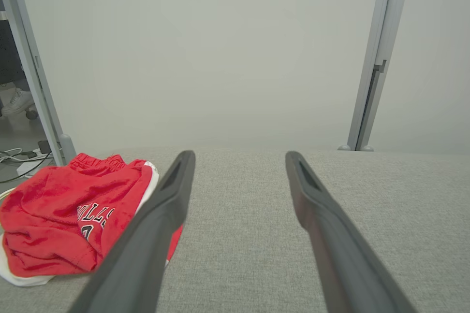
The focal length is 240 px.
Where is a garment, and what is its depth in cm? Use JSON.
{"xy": [66, 213], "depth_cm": 25.9}
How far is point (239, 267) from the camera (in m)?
0.226
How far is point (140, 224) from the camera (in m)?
0.068
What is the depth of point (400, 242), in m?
0.246
